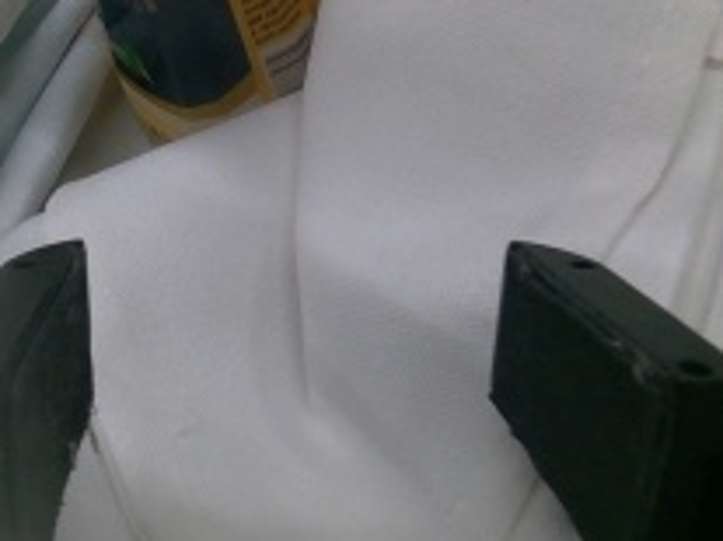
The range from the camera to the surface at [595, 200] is 13.8 cm.
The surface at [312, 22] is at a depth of 17.4 cm.
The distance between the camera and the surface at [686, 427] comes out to 7.4 cm.
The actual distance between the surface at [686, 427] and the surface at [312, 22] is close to 12.9 cm.
